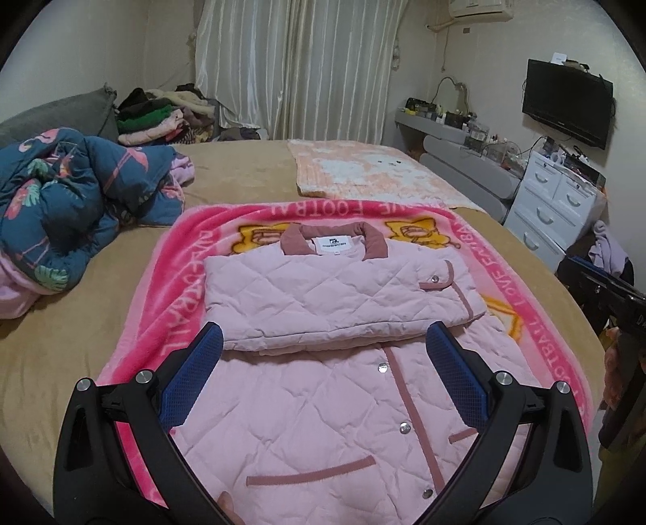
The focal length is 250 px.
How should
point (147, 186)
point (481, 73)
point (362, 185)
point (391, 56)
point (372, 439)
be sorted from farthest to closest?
point (391, 56)
point (481, 73)
point (362, 185)
point (147, 186)
point (372, 439)

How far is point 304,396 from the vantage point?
279mm

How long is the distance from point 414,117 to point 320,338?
8.783ft

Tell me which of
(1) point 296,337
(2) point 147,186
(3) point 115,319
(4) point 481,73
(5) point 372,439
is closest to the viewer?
(5) point 372,439

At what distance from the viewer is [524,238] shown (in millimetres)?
1191

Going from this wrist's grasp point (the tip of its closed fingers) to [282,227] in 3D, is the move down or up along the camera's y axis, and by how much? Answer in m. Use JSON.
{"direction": "up", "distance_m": 0.110}

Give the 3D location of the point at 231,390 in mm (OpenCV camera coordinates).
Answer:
(-116, 171, 270)

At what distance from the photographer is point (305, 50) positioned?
6.101 ft

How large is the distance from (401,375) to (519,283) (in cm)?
48.0

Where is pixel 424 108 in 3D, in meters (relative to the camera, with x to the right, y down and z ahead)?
(1.171, -1.698, 2.316)

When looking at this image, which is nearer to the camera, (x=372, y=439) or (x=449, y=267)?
(x=372, y=439)

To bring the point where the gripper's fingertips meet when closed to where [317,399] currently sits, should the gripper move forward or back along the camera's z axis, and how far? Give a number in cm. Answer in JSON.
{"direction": "forward", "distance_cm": 14.7}

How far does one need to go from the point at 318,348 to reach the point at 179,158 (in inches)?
35.68

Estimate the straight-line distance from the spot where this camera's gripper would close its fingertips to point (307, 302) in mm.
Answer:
223

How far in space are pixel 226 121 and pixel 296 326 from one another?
254.6 cm

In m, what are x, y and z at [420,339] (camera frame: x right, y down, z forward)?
(0.157, 0.133, 0.361)

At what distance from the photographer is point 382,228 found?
675mm

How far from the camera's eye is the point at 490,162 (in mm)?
1452

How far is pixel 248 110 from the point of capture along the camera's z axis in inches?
86.84

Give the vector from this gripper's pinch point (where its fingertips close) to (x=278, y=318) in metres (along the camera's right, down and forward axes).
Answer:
(-0.059, 0.048, 0.194)

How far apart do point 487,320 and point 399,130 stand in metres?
2.870

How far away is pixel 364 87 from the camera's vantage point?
2235 millimetres

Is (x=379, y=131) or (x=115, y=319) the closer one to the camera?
(x=115, y=319)

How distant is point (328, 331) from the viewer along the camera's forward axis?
315mm

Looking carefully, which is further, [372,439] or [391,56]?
[391,56]

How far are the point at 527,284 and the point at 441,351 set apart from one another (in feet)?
2.240

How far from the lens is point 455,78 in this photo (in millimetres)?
1879
